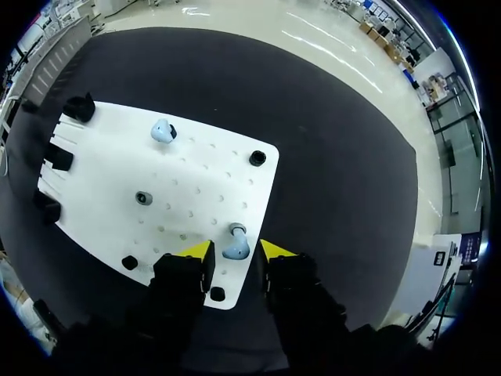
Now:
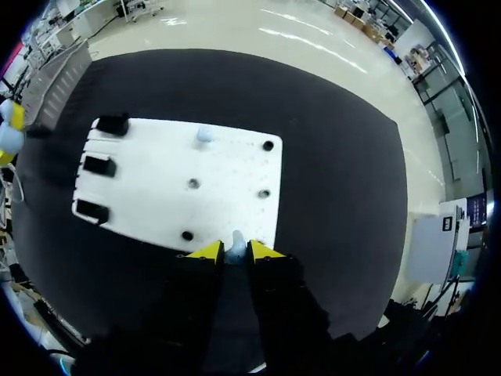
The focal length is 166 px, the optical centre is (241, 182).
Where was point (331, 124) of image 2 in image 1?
[347, 141]
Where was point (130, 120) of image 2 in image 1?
[96, 103]
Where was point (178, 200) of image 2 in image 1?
[128, 215]
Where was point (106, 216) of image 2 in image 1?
[58, 214]
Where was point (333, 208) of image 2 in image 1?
[331, 251]
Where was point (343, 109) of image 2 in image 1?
[362, 124]
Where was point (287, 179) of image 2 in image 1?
[277, 209]
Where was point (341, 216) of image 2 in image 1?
[338, 260]
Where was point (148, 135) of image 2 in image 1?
[111, 124]
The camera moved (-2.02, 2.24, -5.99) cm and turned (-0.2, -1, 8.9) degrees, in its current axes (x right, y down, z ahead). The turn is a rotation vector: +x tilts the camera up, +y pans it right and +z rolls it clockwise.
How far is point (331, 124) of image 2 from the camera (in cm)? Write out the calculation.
In image 1: (347, 141)
Lens distortion: too large to triangulate
Estimated depth ≈ 24.2 cm
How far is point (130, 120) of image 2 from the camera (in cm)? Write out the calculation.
In image 1: (96, 103)
Lens distortion: too large to triangulate
Estimated depth ≈ 18.7 cm
